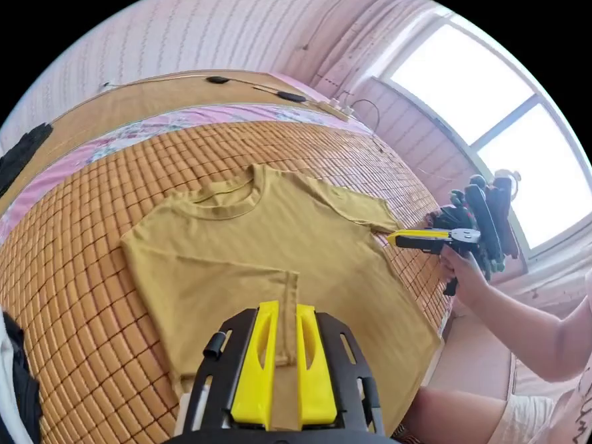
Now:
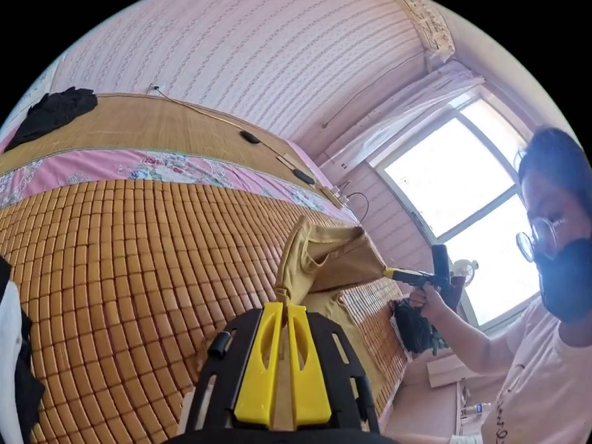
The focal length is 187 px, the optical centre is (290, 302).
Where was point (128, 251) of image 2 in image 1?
[83, 229]
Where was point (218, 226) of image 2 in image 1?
[175, 165]
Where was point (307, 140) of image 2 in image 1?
[292, 67]
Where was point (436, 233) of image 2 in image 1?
[467, 140]
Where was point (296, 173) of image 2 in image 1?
[281, 95]
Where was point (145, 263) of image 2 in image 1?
[97, 230]
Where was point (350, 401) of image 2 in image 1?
on the gripper
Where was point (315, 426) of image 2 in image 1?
on the gripper
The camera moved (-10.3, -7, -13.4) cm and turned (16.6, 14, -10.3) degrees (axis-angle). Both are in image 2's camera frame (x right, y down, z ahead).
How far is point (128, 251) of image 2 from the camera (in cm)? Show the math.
In image 1: (83, 229)
Lens distortion: too large to triangulate
Depth by eye ≈ 28.6 cm
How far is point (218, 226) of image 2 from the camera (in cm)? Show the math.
In image 1: (175, 165)
Lens distortion: too large to triangulate
Depth by eye ≈ 47.7 cm
